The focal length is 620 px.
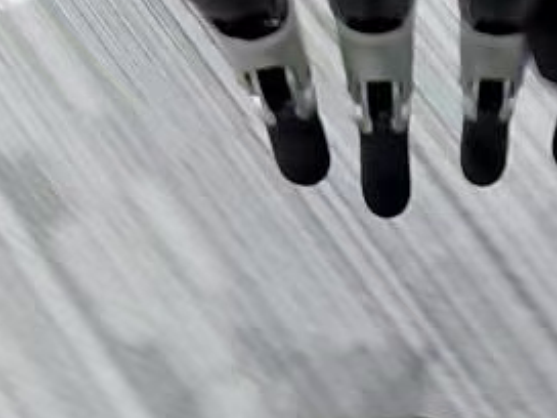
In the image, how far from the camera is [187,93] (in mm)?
514

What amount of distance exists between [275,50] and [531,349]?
35.7cm

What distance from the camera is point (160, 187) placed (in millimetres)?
490

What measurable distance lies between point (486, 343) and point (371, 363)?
8.6 cm

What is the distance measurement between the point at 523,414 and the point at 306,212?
8.59 inches

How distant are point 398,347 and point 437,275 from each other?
62 millimetres

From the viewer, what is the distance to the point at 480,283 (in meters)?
0.44

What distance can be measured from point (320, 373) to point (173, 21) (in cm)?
29.0

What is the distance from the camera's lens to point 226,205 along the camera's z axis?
481 millimetres

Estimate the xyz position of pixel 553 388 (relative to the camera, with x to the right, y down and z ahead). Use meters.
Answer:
(0.196, 0.127, 0.408)

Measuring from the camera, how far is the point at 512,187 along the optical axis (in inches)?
18.41

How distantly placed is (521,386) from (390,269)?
13.0 cm

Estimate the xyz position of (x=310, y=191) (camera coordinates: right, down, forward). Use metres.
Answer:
(0.024, -0.013, 0.479)

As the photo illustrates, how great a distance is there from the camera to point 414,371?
423mm

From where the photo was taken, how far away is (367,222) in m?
0.47

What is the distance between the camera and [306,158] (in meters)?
0.18

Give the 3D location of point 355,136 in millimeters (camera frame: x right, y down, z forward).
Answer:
(59, -56, 491)

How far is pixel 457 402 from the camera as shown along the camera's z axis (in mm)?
412
